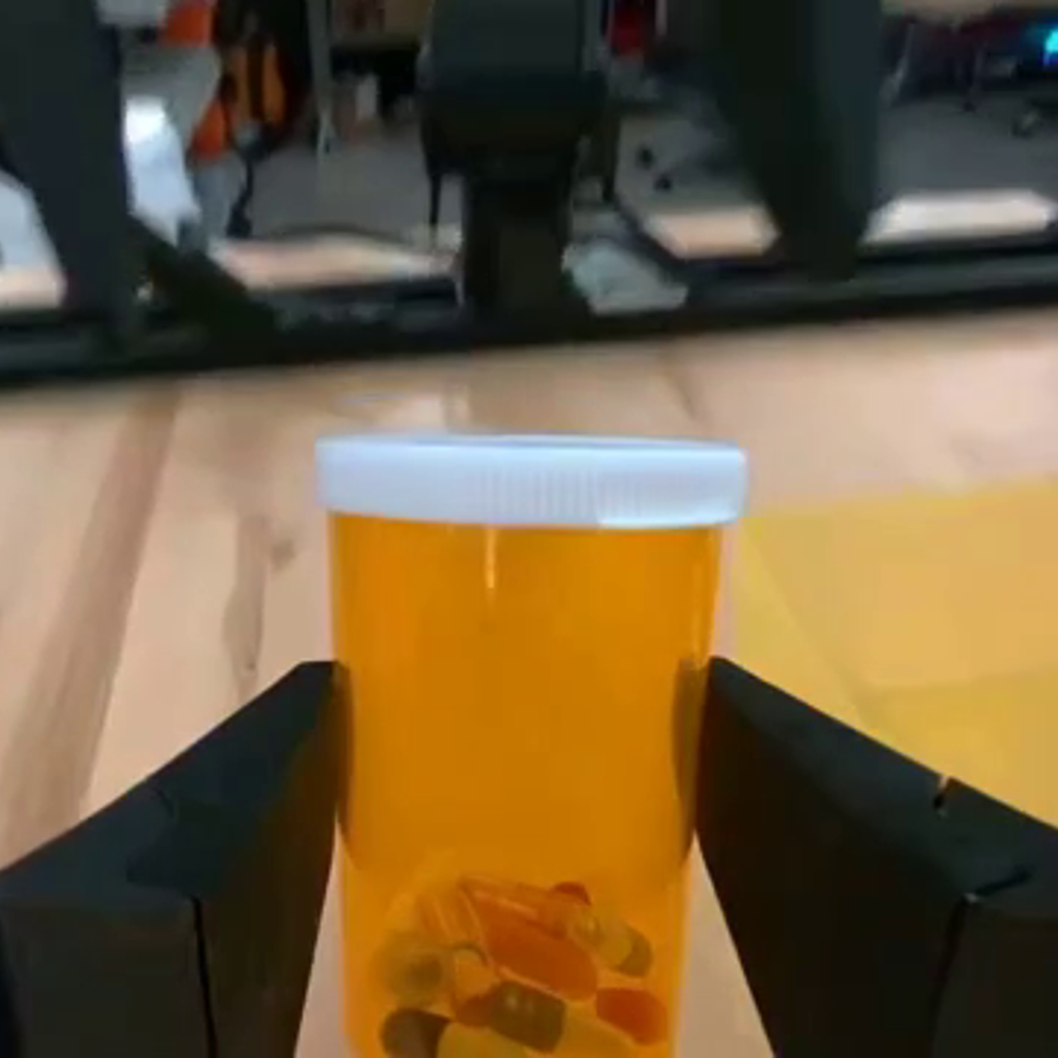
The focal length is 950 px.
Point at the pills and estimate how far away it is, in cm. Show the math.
Location: (495, 974)
Opposite edges: (374, 966), (650, 966)
Span in the image = 650 - 374 = 276 px
Real span ≈ 2.7 cm
Depth = focal length * real span / span in the image = 950 * 2.7 / 276 = 9.3 cm
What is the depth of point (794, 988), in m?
0.079
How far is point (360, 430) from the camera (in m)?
0.429
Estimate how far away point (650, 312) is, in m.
0.480
